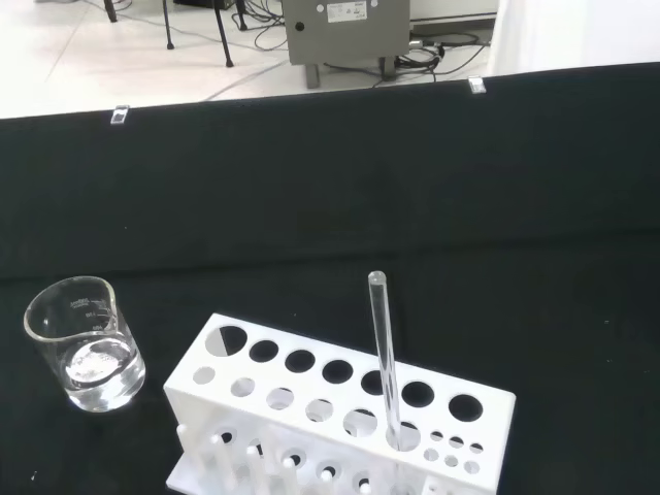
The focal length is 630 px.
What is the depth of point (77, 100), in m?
2.460
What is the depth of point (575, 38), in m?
1.125
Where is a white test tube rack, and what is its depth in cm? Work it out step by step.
Pixel: (339, 408)
Edge pixels: (170, 404), (514, 404)
Size in pixels = 514 - 170 = 344 px
Real size ≈ 23.5 cm
Depth = focal length × real size / size in pixels = 630 × 23.5 / 344 = 43.0 cm
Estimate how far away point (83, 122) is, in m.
0.878
